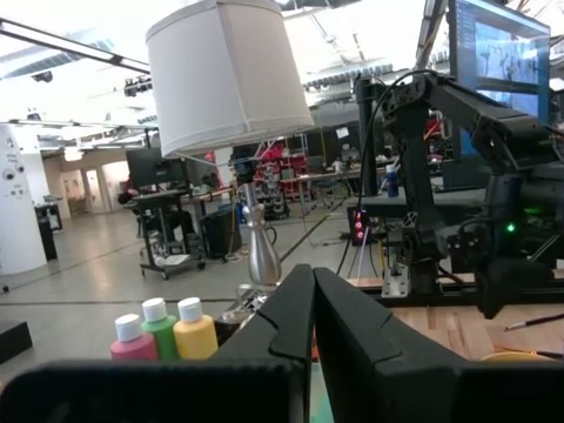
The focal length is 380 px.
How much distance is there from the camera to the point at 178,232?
3.739 m

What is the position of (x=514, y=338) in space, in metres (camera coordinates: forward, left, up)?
(0.450, -0.276, -0.152)

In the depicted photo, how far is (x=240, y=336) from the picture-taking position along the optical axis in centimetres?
6.6

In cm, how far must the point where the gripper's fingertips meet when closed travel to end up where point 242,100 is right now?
38.1

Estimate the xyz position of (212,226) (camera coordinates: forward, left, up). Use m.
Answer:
(3.596, 0.661, -0.140)

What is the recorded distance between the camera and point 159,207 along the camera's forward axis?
11.519 feet

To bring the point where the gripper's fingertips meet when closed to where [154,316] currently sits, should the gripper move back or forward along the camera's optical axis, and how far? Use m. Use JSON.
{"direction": "forward", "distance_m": 0.324}

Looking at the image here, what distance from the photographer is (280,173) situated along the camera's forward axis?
465.6 centimetres

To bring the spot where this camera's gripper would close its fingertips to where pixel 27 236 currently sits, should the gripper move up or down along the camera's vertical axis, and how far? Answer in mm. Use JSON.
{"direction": "down", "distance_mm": 266}

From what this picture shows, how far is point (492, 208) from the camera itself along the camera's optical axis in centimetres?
44.6

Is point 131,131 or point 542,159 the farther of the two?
point 131,131

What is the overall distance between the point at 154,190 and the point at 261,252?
10.319ft

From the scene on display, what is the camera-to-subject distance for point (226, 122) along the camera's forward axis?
46.2 centimetres

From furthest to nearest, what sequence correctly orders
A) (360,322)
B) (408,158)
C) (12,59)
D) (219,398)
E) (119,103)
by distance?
(119,103)
(12,59)
(408,158)
(360,322)
(219,398)

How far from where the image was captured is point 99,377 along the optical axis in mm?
35

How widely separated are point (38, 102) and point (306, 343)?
554.5 centimetres

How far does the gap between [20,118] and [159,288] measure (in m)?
3.136

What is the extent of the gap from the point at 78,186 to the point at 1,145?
113.1 centimetres

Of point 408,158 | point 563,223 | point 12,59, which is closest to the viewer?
point 563,223

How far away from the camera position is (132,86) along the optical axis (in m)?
4.701

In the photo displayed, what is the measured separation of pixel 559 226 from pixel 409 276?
266 mm

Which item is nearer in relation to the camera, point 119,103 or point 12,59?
point 12,59

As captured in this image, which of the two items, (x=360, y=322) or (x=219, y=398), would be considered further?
(x=360, y=322)

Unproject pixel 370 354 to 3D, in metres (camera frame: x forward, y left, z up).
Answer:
(0.061, -0.014, -0.023)

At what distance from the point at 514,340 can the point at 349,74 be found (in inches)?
176.00

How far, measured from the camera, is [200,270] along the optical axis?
3.284 metres

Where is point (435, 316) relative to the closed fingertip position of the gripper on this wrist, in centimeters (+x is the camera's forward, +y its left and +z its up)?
(42.2, -20.6, -12.7)
